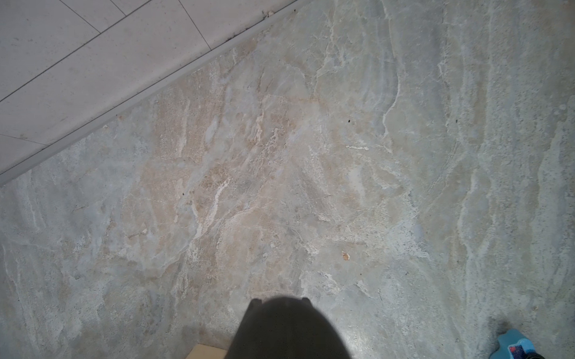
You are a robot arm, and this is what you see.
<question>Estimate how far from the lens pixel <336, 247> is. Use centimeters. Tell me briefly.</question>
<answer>From the viewpoint of this photo, pixel <336, 247> is 25.8 centimeters away.</answer>
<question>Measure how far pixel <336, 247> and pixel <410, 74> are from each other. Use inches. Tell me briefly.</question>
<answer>The distance separating pixel <336, 247> and pixel <410, 74> is roughly 8.6 inches.</answer>
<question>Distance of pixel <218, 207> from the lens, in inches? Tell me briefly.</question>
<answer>Looking through the camera, pixel <218, 207> is about 11.0 inches away.</answer>
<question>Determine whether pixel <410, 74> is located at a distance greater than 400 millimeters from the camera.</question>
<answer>no</answer>
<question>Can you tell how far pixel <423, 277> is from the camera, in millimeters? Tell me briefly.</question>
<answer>From the lens, pixel <423, 277> is about 245 millimeters away.</answer>
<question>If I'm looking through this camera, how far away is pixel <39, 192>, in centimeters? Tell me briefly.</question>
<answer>The camera is separated from pixel <39, 192> by 31.8 centimeters.</answer>
